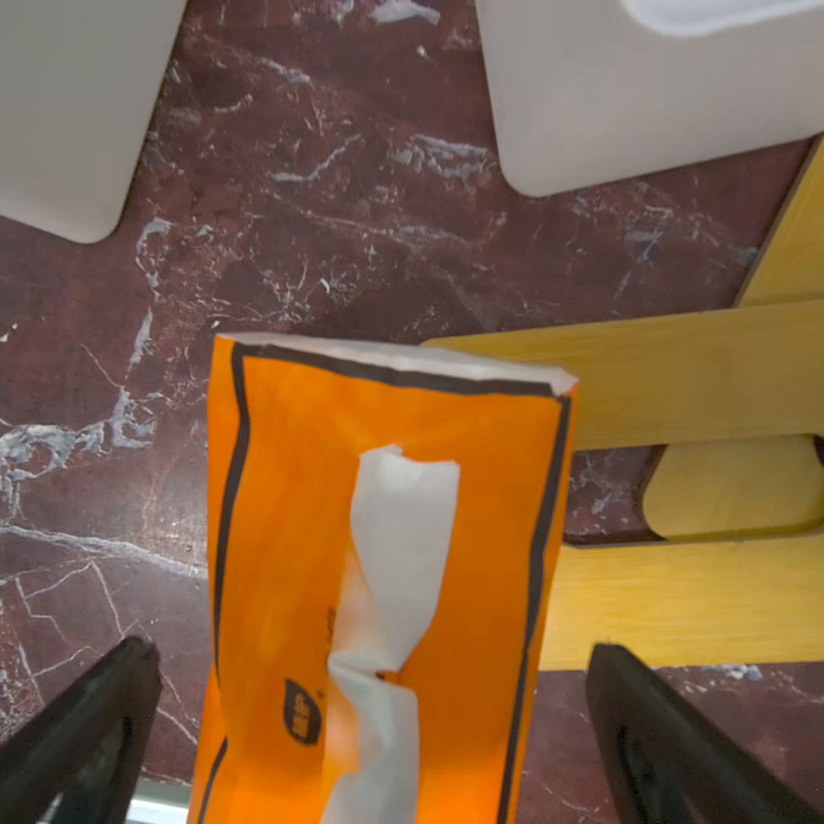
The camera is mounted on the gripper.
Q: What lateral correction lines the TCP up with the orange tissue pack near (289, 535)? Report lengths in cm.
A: 1.8 cm left
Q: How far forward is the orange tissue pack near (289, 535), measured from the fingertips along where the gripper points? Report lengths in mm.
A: 19 mm
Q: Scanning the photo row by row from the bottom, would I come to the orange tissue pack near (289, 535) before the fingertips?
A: no
